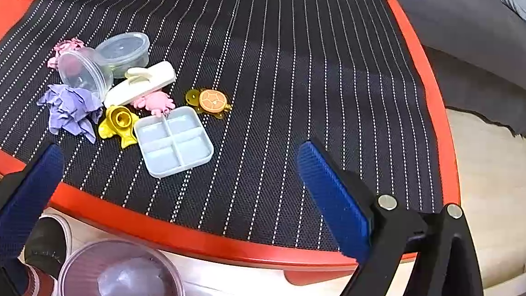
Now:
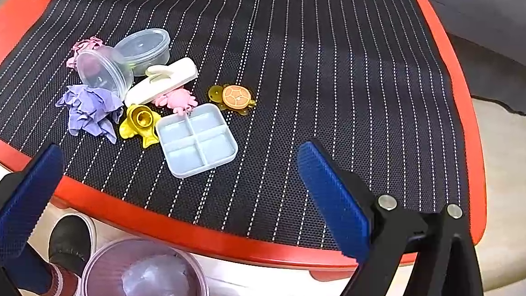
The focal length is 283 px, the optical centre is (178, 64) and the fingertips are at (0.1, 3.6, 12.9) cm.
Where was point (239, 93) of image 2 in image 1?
[215, 97]
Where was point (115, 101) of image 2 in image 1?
[95, 102]
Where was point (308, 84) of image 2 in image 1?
[283, 90]
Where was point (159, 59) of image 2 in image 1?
[138, 62]
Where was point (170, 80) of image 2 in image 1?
[149, 83]
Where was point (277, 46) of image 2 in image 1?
[253, 53]
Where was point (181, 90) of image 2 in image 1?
[159, 92]
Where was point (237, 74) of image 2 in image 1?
[214, 79]
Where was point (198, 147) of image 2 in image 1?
[175, 148]
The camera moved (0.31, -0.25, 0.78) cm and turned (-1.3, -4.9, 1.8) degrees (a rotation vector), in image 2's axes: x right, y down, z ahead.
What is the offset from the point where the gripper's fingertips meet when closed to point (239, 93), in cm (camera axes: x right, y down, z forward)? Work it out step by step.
In image 1: (215, 97)
Lens distortion: small
With the camera's turn undone = (215, 97) rotated by (1.3, 4.9, -1.8) degrees = (241, 89)
Disparity in y = 89 − 93 = -4 px, too small to triangulate
Depth by eye ≈ 25.0 cm
Right of the camera = (x − centre x) × depth ÷ focal length = (239 − 178) × 25.0 ÷ 283 = 5.4 cm
Down from the camera = (y − centre y) × depth ÷ focal length = (93 − 64) × 25.0 ÷ 283 = 2.6 cm
Offset = (right, down, depth) − fingertips = (5.4, 2.6, 25.0) − (0.1, 3.6, 12.9) = (5.3, -1.0, 12.1) cm
Between the fingers? no
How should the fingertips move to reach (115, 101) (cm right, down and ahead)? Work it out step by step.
In image 1: (95, 102)
Lens distortion: small
With the camera's turn undone = (95, 102) rotated by (1.3, 4.9, -1.8) degrees = (122, 97)
Disparity in x = 122 − 115 = 7 px, too small to triangulate
Depth by eye ≈ 23.8 cm
Right of the camera = (x − centre x) × depth ÷ focal length = (115 − 178) × 23.8 ÷ 283 = -5.3 cm
Down from the camera = (y − centre y) × depth ÷ focal length = (101 − 64) × 23.8 ÷ 283 = 3.1 cm
Offset = (right, down, depth) − fingertips = (-5.3, 3.1, 23.8) − (0.1, 3.6, 12.9) = (-5.4, -0.5, 10.9) cm
Between the fingers? no
